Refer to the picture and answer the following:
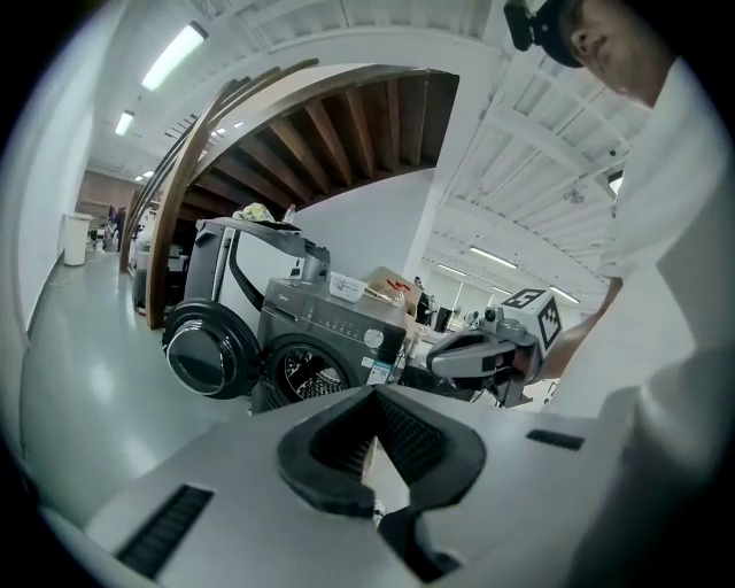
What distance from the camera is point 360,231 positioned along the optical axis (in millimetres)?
2034

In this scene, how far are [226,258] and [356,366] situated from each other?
2.942 ft

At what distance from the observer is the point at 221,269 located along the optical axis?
0.797 m

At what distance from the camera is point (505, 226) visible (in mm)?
2328

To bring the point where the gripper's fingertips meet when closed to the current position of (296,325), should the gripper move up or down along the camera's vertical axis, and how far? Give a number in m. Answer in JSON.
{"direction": "down", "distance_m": 0.068}

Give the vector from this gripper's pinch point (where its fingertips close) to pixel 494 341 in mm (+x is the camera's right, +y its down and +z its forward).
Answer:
(152, 7, 78)

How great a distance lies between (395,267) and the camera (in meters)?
2.058

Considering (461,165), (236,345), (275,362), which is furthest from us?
(461,165)

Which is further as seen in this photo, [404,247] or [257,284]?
[404,247]

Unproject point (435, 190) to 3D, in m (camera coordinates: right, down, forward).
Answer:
(0.894, -1.399, 2.023)

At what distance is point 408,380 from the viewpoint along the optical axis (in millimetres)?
1002

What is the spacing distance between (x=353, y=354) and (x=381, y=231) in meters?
1.724

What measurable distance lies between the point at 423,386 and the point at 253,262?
1.232 m

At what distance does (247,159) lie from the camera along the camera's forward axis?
106.8cm

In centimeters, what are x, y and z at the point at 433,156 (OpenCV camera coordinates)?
(76.5, -163.4, 165.9)

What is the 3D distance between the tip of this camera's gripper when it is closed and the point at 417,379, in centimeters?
104.2

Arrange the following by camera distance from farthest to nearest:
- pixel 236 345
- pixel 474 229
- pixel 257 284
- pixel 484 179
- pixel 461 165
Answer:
1. pixel 474 229
2. pixel 484 179
3. pixel 461 165
4. pixel 257 284
5. pixel 236 345

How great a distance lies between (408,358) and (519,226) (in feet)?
9.936

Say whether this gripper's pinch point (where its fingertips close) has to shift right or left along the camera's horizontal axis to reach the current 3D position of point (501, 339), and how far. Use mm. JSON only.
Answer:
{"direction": "right", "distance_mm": 163}

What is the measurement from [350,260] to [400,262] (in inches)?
23.69

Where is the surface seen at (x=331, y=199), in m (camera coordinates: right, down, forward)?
(-0.477, -1.216, 2.016)

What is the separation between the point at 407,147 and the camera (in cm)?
149.1

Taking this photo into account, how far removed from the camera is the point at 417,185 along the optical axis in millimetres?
1895

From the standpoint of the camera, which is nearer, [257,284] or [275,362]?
[275,362]

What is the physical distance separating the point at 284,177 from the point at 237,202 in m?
0.604

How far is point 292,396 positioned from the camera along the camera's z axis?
0.739 meters

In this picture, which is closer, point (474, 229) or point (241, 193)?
point (241, 193)
